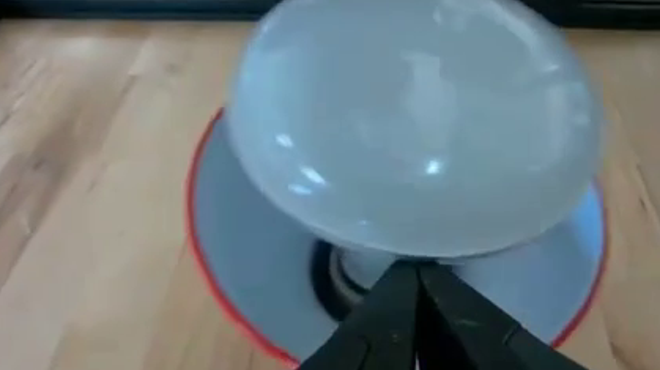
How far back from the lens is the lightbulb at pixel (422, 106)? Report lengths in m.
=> Approx. 0.11 meters
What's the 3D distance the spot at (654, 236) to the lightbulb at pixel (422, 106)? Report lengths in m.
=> Approx. 0.25 meters
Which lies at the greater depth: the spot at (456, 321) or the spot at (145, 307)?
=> The spot at (145, 307)
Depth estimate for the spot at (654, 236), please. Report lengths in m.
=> Approx. 0.29 meters
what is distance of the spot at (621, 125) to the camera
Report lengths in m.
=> Approx. 0.35 meters
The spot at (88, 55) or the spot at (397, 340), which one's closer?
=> The spot at (397, 340)
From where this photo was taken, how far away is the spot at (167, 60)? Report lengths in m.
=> Approx. 0.43 meters
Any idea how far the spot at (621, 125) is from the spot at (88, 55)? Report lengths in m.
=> Approx. 0.42 meters
